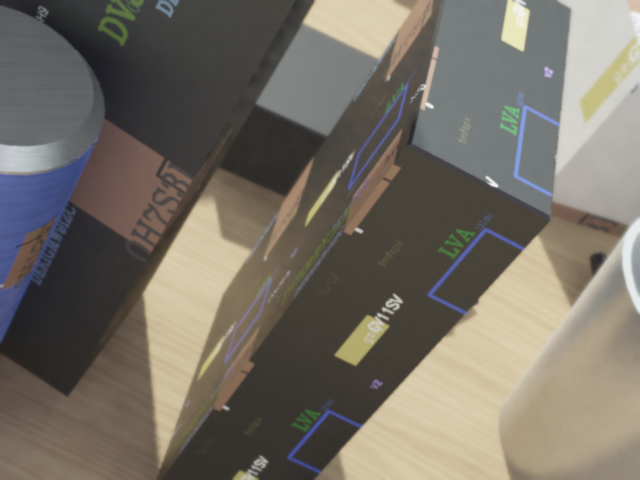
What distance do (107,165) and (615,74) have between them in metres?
0.270

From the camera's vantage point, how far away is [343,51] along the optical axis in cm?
51.8

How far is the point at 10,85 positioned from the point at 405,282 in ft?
0.344

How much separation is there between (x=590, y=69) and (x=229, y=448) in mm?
267

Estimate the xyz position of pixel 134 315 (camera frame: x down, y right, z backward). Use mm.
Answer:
(26, -64, -436)

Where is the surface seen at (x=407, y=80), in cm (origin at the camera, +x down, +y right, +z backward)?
(-4.0, 2.2, -31.7)

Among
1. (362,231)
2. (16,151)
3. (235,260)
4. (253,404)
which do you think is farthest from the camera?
(235,260)

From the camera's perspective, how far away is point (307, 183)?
15.44 inches

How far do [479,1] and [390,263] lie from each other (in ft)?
0.250

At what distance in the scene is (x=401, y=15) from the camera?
2.041 feet

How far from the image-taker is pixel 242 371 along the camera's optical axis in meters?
0.346

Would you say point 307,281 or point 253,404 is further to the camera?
point 253,404

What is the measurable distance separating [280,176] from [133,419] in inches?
5.07

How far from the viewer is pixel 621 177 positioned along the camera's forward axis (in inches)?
21.89

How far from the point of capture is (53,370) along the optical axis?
39.7 centimetres

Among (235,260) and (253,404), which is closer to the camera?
(253,404)

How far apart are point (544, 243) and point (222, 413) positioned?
0.797 ft

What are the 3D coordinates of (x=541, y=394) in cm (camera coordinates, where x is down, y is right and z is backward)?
(5.5, 7.9, -45.0)

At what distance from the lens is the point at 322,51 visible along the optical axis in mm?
511

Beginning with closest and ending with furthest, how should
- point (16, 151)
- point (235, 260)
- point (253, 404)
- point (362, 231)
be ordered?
point (16, 151)
point (362, 231)
point (253, 404)
point (235, 260)

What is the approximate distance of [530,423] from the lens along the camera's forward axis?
45.6 centimetres

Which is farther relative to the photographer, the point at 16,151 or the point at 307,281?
the point at 307,281

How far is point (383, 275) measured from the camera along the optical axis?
31.0cm
